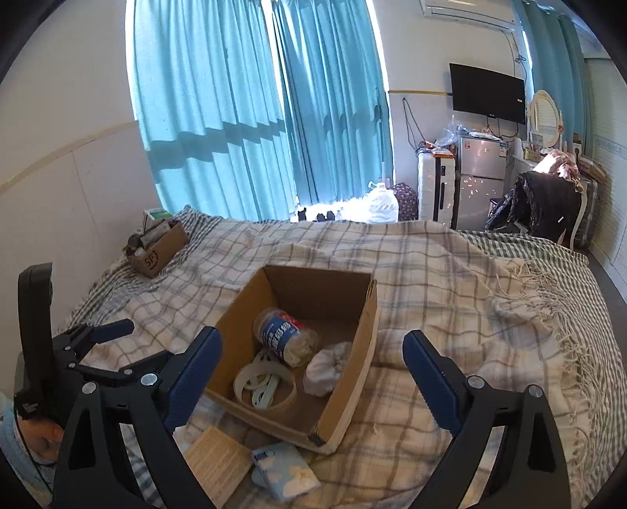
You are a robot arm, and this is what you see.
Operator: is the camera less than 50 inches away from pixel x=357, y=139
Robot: no
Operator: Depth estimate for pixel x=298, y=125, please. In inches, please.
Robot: 80.2
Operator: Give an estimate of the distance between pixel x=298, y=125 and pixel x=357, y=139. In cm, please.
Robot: 58.1
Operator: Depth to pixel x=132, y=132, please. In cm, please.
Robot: 65.8
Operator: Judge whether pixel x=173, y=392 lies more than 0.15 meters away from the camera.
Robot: no
